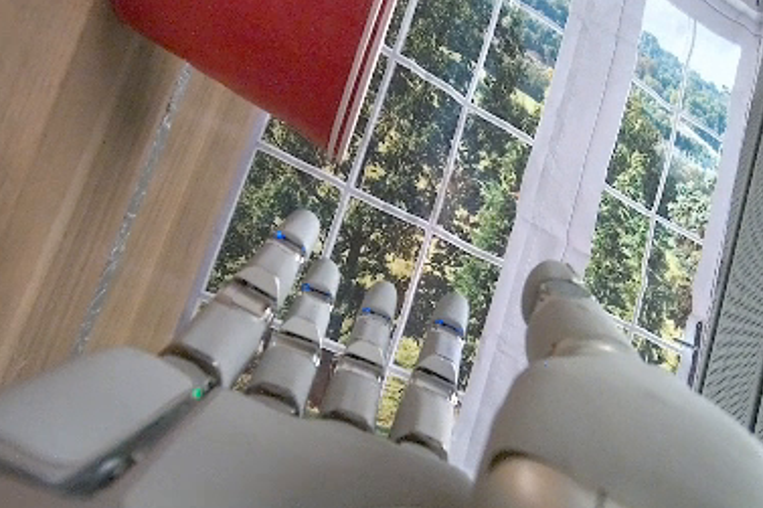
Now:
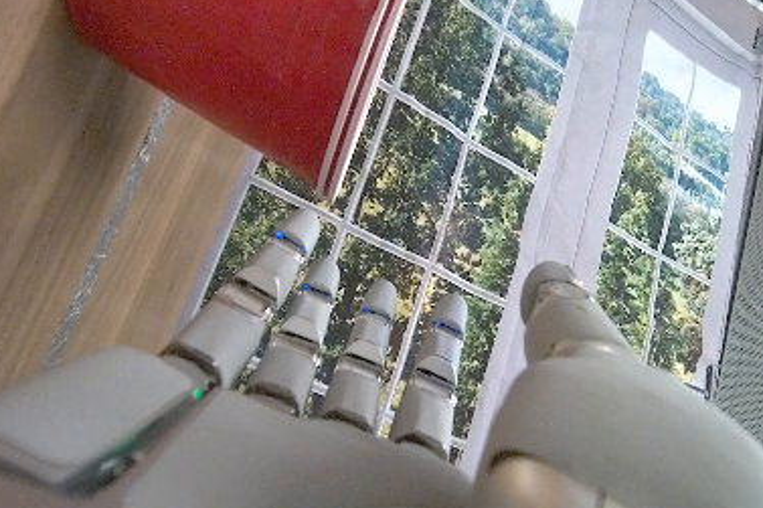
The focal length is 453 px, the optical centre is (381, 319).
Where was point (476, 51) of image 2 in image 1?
[476, 13]
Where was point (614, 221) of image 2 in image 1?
[610, 182]
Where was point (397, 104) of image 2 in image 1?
[398, 68]
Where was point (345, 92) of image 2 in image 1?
[349, 72]
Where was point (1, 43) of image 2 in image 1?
[60, 26]
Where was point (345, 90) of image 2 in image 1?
[349, 70]
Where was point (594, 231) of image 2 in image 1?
[590, 193]
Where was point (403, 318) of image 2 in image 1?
[405, 278]
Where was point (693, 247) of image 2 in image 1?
[687, 207]
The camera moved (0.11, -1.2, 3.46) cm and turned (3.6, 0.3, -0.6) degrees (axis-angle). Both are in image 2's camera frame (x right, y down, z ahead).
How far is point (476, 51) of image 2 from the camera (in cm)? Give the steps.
Match in image 1: (476, 13)
Lens distortion: small, but non-square pixels can throw off triangulation
Depth by eye ≈ 71.2 cm
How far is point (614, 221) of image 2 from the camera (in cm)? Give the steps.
Match in image 1: (610, 182)
Lens distortion: small, but non-square pixels can throw off triangulation
Depth by eye ≈ 76.2 cm
